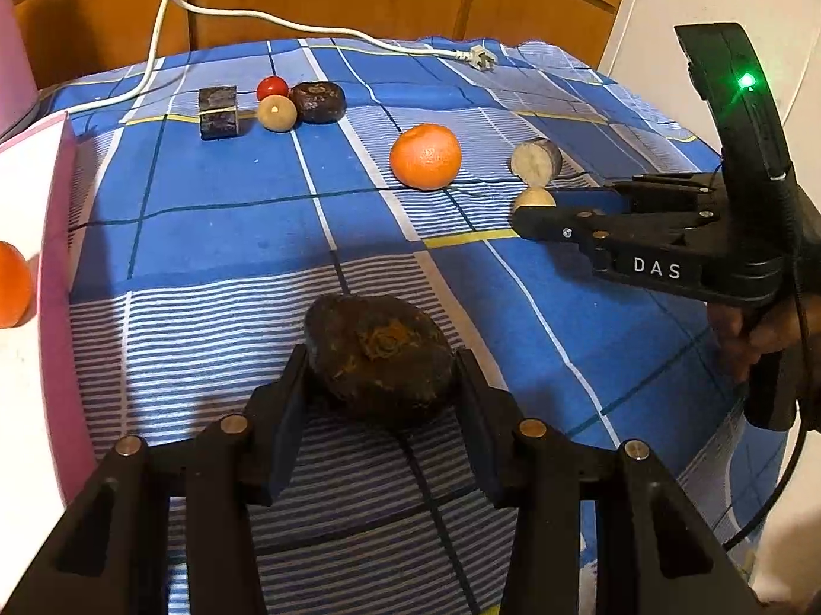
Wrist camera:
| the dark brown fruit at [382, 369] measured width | 44mm |
